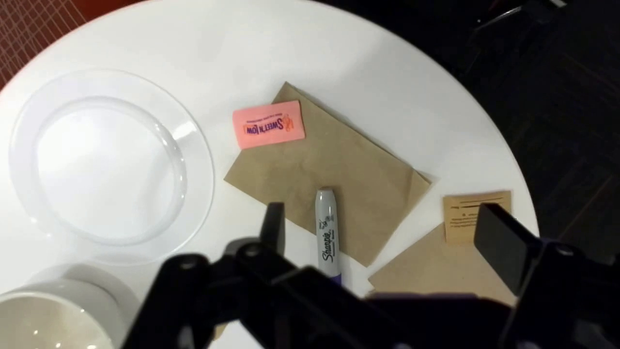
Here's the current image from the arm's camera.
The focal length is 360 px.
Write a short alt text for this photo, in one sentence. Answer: A robot gripper over a round white table with a clear plate, a white cup, brown napkins, a marker and sweetener packets.
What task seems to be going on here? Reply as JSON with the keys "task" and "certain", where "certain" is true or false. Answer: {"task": "a gripper is reaching over a table, perhaps to pick up or move one of the small items", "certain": false}
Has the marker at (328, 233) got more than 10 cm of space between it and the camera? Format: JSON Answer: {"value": true}
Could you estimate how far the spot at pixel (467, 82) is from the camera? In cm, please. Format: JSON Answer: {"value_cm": 106.5}
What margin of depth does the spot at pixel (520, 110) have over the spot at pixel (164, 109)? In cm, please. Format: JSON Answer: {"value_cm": 76.8}
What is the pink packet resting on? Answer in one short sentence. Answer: The pink packet is resting partly on a brown paper napkin and partly on the white table.
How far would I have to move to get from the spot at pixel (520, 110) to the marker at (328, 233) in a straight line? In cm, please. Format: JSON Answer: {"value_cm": 100.4}
